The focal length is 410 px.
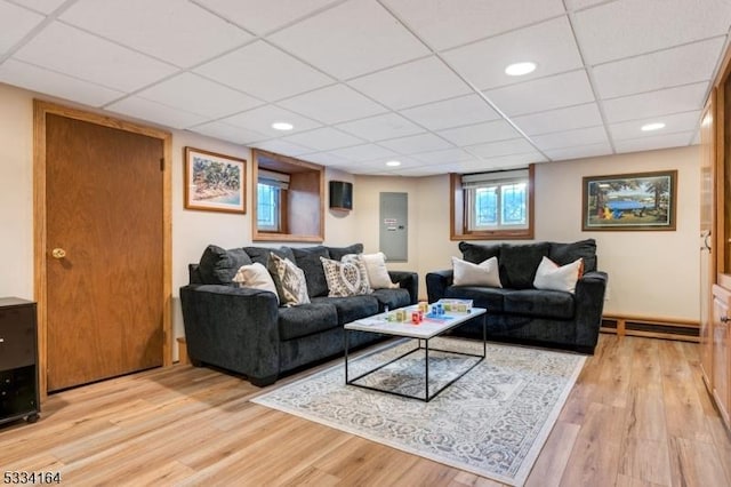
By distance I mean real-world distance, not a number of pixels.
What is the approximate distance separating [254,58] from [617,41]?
1.79 m

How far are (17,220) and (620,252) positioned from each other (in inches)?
208

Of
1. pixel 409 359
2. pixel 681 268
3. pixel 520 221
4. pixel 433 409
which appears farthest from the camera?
pixel 520 221

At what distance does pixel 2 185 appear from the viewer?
2484 millimetres

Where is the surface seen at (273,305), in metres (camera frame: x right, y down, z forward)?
(-0.62, 0.42, 2.80)

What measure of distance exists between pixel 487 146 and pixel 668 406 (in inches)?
102

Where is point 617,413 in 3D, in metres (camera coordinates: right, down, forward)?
(1.43, 0.96, 2.35)

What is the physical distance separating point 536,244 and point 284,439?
358cm

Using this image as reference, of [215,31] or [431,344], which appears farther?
[431,344]

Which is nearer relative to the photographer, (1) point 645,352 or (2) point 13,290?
(2) point 13,290

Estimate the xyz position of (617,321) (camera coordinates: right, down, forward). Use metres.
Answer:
(2.65, 0.82, 4.36)

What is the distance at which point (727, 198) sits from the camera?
7.65 feet

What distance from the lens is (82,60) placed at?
84.4 inches

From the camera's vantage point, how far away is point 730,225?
2.30 meters

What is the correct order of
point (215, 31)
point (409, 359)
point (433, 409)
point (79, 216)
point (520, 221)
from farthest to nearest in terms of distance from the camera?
point (520, 221)
point (409, 359)
point (79, 216)
point (433, 409)
point (215, 31)

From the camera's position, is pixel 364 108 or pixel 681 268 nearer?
pixel 364 108

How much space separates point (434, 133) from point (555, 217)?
7.15 ft

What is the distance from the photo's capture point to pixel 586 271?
425 cm

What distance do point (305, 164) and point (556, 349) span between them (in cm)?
323

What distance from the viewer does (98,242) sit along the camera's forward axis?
116 inches

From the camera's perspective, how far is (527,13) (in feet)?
5.67

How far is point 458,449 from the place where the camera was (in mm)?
1942

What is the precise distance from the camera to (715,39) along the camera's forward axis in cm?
195
